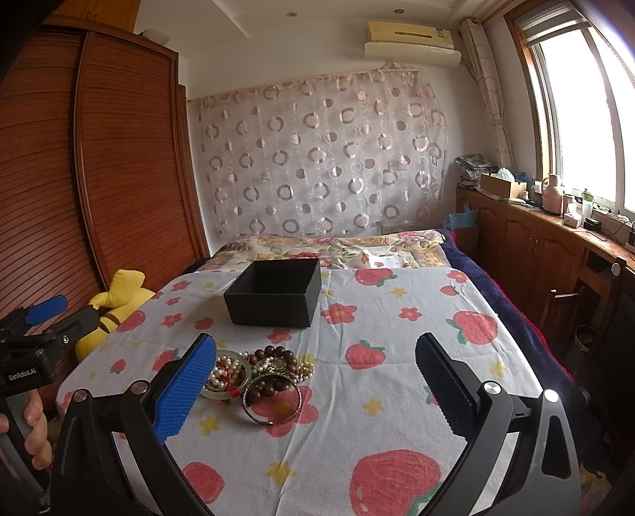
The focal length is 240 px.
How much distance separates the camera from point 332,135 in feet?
6.188

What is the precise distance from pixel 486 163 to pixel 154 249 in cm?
254.0

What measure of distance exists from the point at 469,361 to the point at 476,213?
1.821 m

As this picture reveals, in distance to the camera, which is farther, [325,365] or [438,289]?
[438,289]

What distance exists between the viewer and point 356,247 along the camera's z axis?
136.7cm

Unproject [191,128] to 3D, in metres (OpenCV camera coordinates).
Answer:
(-1.230, -1.374, 1.898)

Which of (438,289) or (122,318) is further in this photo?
(122,318)

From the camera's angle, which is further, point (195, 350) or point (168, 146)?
point (168, 146)

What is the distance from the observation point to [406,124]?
68.86 inches

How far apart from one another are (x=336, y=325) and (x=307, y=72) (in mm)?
2244

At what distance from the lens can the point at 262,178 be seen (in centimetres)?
209.6

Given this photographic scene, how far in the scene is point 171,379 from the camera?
0.068 metres

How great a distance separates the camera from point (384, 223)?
2.163 m

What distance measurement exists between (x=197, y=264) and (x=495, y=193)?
2067 mm

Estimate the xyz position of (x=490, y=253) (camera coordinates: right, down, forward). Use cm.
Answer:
(128.7, -10.3, 147.7)

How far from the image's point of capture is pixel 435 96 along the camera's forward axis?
1600 millimetres

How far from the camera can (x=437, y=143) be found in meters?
1.778

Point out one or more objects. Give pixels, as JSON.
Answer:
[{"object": "metal bangle", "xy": [274, 401]}]
